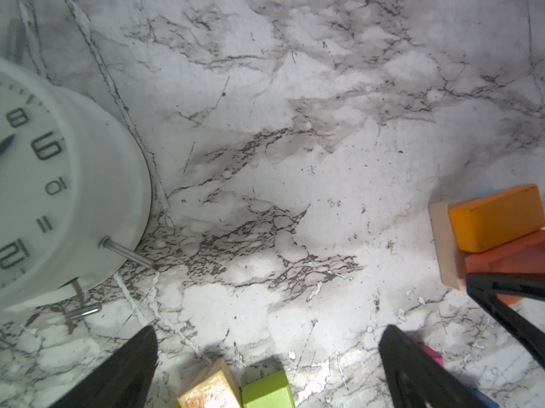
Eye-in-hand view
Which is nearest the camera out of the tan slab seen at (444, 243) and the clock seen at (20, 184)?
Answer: the clock
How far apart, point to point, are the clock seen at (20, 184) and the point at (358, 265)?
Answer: about 19.2 cm
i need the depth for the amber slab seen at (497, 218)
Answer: about 15.2 cm
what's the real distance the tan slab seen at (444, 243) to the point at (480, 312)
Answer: about 6.6 cm
